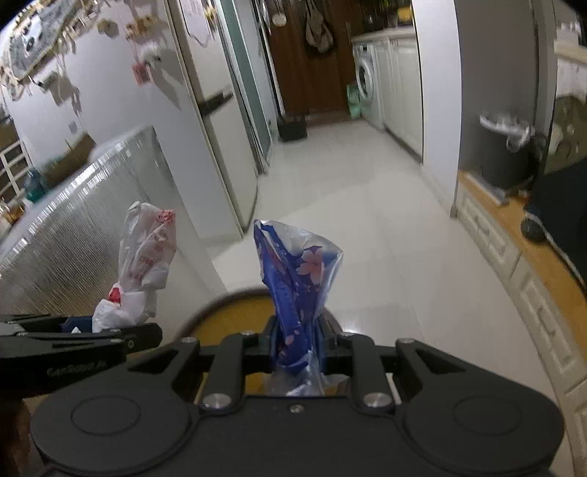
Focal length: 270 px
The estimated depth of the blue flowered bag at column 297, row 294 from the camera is 5 in.
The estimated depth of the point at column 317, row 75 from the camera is 99 in.
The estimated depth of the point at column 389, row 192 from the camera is 57 in.
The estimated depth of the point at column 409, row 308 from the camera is 35 in.
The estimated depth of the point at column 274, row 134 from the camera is 101 in.
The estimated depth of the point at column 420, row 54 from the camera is 40 in.
